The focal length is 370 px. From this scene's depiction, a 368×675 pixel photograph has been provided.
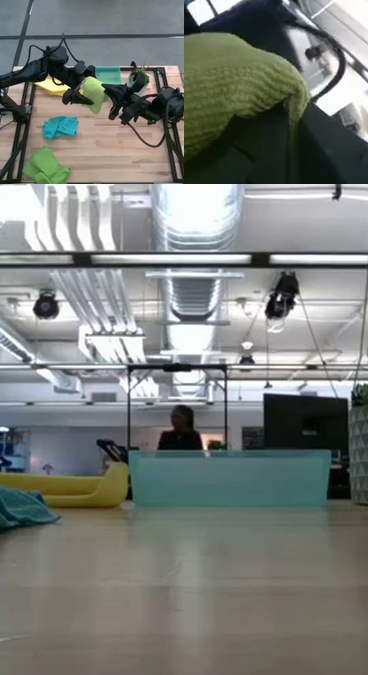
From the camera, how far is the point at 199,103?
8.5 cm

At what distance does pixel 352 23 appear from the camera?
4284mm

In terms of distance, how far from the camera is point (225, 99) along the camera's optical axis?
8.7cm

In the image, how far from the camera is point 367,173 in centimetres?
6.7

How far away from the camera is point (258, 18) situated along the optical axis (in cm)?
26.1

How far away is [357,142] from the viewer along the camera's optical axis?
0.08 meters

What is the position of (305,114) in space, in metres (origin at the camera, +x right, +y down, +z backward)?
(0.007, 0.005, -0.095)

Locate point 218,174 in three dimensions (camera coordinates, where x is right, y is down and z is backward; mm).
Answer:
(-10, 14, -65)

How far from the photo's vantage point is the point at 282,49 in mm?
248

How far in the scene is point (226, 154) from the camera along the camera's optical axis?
0.07 m

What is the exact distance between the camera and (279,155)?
0.07m

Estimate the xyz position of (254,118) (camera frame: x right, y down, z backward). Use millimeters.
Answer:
(-5, 6, -89)
